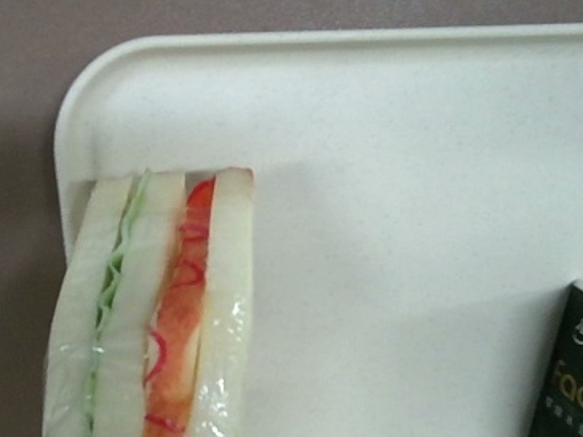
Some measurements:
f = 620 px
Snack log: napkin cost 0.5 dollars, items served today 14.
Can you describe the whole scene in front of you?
A pale tray with a rounded corner and a raised rim sits on a brownish surface. A plastic-wrapped sandwich with green and red fillings is at the lower left, and part of a dark package with yellowish lettering shows at the right edge. Most of the tray between them is empty.
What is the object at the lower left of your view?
It is a sandwich in clear plastic wrap.
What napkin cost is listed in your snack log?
The listed napkin cost is 0.5 dollars.
Say which is more distant from the camera: pixel 337,122 or pixel 166,216.
pixel 337,122
i need the depth for the cream tray at 422,209
[cm]
around 21.8 cm
How far into the scene is the sandwich at 152,369, counting from the camera, in cm?
around 12.5 cm
Can you estimate how far the sandwich at 152,369 is from the cream tray at 422,209, in cm?
around 12.3 cm
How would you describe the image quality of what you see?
Slightly soft and grainy, with dim lighting.
